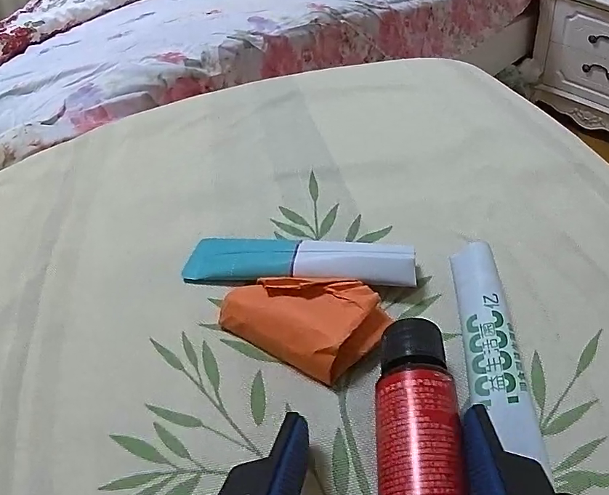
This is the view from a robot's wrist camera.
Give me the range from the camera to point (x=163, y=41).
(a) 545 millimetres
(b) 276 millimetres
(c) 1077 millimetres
a
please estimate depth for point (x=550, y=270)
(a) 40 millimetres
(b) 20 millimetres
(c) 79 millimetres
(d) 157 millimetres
d
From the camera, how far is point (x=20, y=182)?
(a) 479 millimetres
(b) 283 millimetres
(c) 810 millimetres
b
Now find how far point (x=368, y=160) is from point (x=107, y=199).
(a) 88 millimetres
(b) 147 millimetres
b
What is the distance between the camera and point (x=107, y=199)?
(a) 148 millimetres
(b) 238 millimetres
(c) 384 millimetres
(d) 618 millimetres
b
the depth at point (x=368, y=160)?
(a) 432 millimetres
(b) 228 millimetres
b
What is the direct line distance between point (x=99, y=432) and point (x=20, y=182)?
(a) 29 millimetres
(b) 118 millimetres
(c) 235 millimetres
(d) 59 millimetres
c
